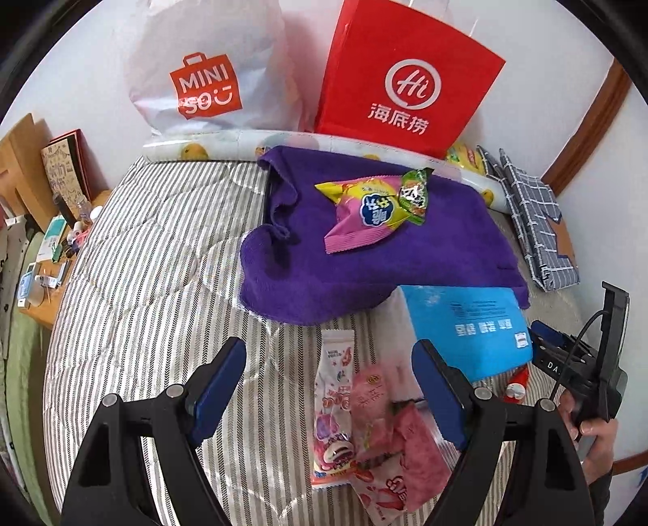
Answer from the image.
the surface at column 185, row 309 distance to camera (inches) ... 7.5
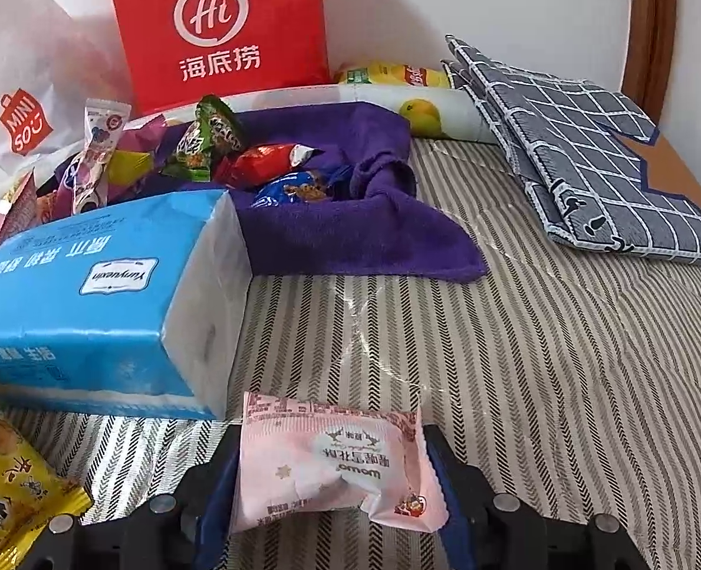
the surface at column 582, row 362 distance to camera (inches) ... 5.6
